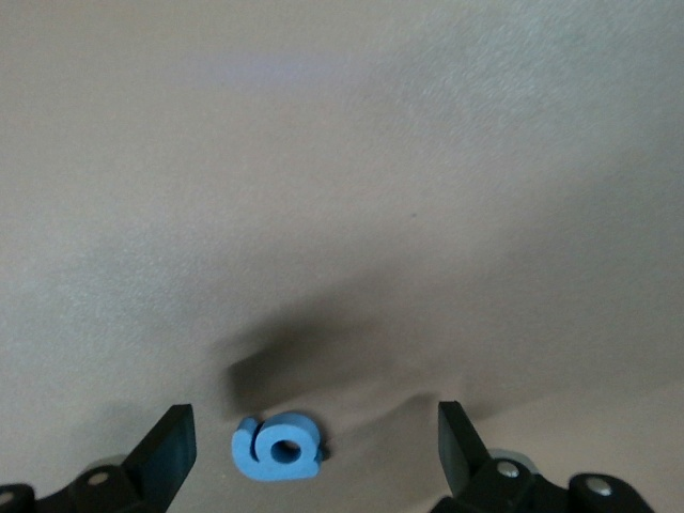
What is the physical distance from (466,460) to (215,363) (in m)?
0.097

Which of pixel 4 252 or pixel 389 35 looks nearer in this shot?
pixel 389 35

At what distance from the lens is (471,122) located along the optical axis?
0.459ft

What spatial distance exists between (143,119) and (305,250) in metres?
0.074

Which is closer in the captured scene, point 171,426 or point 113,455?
point 171,426

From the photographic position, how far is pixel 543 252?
0.480ft

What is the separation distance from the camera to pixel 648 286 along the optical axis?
14.6 centimetres

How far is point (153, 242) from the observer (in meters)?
0.153

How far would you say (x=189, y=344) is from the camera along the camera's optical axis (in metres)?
0.160

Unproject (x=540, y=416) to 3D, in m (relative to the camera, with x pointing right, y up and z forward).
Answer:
(0.075, -0.060, 0.157)

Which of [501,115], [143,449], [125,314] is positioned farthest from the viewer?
[125,314]

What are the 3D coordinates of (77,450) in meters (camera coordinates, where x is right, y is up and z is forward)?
(-0.112, -0.080, 0.171)

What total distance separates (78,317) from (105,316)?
0.036ft

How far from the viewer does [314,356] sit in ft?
0.518

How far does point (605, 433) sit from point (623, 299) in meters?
0.053

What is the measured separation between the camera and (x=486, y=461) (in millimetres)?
112

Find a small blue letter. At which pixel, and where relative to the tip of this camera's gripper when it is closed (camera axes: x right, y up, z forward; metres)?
(279,450), offset (-0.015, -0.016, -0.001)

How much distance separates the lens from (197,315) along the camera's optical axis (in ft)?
0.517
